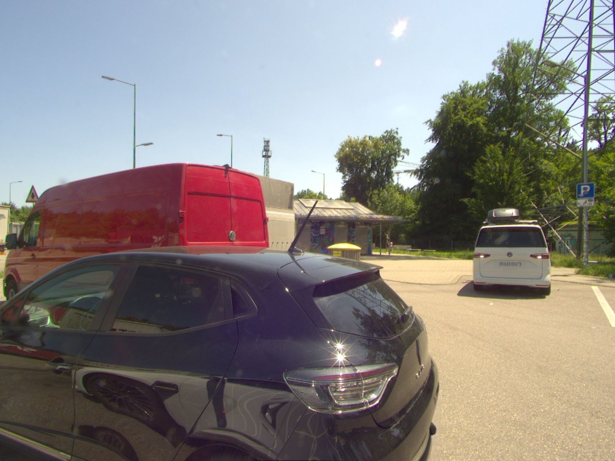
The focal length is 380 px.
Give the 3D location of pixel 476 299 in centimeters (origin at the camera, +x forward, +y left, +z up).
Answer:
(968, -426, -167)

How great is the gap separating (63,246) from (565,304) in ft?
34.7

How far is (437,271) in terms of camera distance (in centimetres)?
1786

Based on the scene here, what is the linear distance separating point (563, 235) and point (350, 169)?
32379 millimetres

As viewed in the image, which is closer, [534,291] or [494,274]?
[494,274]

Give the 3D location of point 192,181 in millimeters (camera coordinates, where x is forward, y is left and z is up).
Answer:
(5012, 1546, 625)

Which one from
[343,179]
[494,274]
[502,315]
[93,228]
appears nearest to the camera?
[93,228]

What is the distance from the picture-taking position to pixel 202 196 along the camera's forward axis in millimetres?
5144

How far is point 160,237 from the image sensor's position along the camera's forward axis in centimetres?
500

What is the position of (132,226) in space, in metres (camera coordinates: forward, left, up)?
(5.37, 2.54, 0.06)

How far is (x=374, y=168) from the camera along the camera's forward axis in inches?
2522

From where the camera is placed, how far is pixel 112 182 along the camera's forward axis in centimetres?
588

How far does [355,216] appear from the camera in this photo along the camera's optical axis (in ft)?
94.7

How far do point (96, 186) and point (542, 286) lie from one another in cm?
1038

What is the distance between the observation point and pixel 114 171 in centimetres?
588

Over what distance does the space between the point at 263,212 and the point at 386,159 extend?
2339 inches

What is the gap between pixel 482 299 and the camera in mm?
9982

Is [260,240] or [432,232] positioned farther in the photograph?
[432,232]

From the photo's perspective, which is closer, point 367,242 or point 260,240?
point 260,240

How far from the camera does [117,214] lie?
5636 mm

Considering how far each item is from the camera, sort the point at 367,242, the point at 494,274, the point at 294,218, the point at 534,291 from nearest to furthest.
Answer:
the point at 294,218 < the point at 494,274 < the point at 534,291 < the point at 367,242

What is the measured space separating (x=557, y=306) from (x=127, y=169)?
30.5 ft

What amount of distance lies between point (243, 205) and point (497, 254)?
7.63 metres
